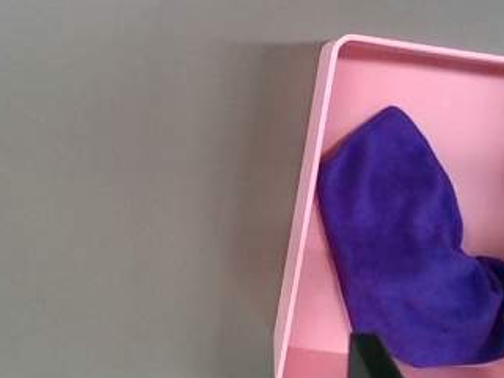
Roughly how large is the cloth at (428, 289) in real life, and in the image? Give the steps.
Real span ≈ 24.8 cm
Edge pixels: (333, 154), (480, 363)
Span in the image = sqrt((480 - 333)^2 + (363 - 154)^2) = 256 px
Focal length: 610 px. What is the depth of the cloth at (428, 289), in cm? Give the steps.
Distance = focal length * real span / span in the image = 610 * 24.8 / 256 = 59.1 cm
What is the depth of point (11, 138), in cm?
55.9
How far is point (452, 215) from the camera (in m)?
0.565
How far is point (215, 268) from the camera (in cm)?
58.5
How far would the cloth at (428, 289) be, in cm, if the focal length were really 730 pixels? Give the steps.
Distance = focal length * real span / span in the image = 730 * 24.8 / 256 = 70.7 cm
